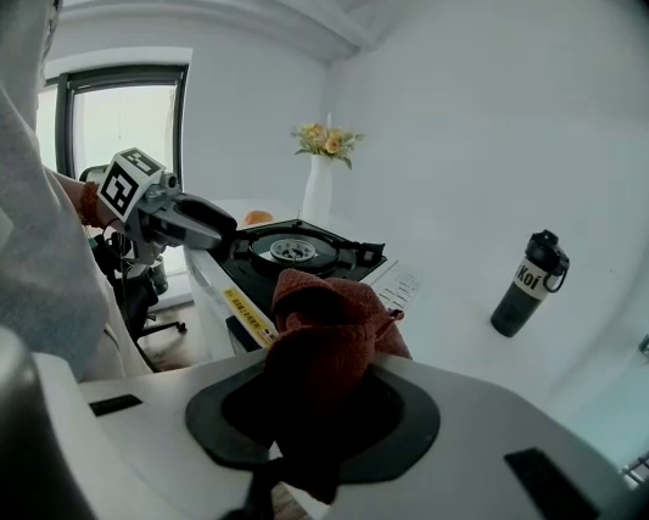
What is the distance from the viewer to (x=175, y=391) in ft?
0.16

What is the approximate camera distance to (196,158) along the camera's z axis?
37.83 inches

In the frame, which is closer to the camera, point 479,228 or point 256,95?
point 479,228

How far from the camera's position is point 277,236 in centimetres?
30.8

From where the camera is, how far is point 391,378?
7.1 cm

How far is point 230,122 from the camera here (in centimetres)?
97.1

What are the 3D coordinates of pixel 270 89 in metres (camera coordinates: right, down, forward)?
(-0.374, -1.238, 0.999)

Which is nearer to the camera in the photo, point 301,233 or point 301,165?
point 301,233

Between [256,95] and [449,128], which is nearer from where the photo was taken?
[449,128]

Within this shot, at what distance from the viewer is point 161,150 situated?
37.30 inches

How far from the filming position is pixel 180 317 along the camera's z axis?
1084mm

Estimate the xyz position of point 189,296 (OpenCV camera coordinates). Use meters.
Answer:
(-1.024, 0.287, 1.188)

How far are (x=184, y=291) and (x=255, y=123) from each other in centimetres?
135.6

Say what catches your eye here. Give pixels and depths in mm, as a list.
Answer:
- cloth (324, 333): 74 mm
- stove (290, 250): 284 mm

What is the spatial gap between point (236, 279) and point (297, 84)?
165.6cm

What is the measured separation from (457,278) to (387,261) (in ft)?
2.67

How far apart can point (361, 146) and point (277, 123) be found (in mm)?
664

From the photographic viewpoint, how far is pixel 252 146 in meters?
1.15
